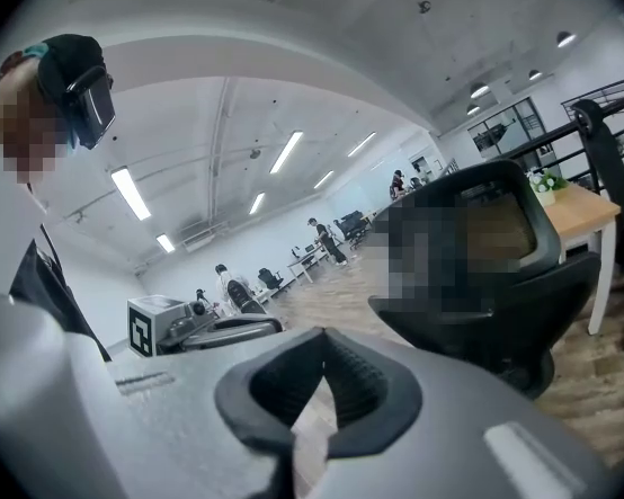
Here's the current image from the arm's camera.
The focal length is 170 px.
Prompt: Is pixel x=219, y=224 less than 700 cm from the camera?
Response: yes

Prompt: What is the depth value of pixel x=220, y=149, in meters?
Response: It's about 2.628 m away.

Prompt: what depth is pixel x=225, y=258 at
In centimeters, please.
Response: Around 540.6 cm.

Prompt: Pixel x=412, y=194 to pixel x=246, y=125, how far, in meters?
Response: About 3.747 m.

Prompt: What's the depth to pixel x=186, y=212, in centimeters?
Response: That's 394.8 cm.

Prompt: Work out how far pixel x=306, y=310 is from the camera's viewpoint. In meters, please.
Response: Around 3.394 m.

